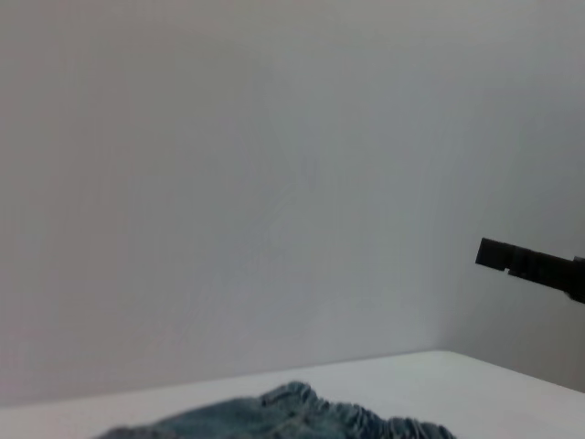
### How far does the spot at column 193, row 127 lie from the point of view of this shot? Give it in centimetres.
around 50.8 centimeters

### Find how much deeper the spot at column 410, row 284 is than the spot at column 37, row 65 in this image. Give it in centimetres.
around 32.1 centimeters

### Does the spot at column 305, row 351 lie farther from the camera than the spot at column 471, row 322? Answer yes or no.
no

